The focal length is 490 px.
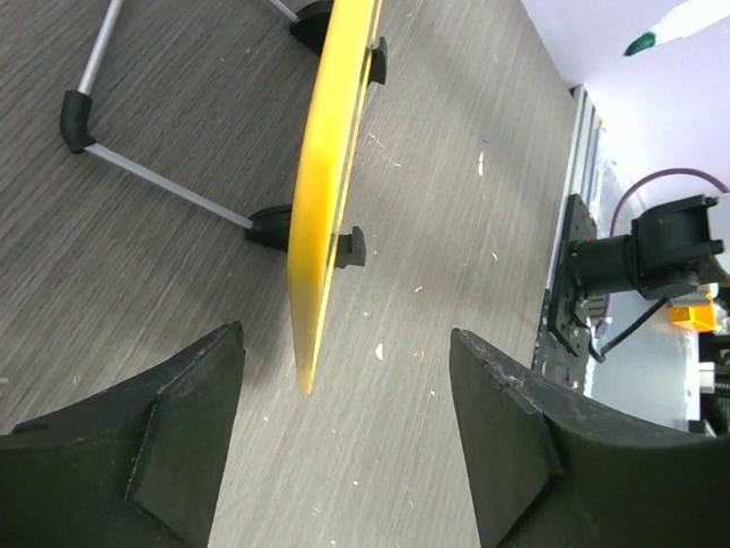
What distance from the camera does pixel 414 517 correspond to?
0.33 m

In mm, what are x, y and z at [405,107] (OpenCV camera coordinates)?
(32, -133, 397)

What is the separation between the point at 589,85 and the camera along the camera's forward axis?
2.367ft

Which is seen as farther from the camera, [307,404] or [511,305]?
[511,305]

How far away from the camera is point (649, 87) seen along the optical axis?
0.70m

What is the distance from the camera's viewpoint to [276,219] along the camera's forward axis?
265mm

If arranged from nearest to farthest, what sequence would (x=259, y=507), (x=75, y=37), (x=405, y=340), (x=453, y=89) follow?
(x=75, y=37) < (x=259, y=507) < (x=405, y=340) < (x=453, y=89)

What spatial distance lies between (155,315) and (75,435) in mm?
171

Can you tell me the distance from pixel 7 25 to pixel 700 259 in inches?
21.04

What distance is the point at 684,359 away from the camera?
0.90 m

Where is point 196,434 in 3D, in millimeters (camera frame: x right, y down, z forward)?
(-36, 34, 104)

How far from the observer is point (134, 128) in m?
0.23

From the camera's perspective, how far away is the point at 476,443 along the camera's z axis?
0.384 ft

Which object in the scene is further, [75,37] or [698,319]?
[698,319]

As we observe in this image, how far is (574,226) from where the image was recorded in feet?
1.94

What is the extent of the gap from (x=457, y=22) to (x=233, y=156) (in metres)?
0.32

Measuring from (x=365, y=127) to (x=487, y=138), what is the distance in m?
0.18

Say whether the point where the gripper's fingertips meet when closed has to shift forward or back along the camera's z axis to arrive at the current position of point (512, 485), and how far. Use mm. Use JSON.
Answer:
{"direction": "back", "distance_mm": 58}

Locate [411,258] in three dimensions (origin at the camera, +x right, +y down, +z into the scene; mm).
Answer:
(34, -11, 371)

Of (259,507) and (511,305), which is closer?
(259,507)

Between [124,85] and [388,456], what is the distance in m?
0.26

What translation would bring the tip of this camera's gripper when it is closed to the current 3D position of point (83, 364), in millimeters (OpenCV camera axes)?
(-111, 19, 51)

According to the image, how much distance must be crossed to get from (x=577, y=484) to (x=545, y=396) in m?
0.03

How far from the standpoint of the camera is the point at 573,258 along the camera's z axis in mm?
561

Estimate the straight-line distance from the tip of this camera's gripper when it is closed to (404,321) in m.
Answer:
0.21

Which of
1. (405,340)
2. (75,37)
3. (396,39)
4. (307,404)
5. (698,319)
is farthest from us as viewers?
(698,319)

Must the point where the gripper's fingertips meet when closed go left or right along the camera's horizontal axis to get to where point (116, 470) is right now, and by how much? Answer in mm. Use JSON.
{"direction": "left", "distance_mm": 30}
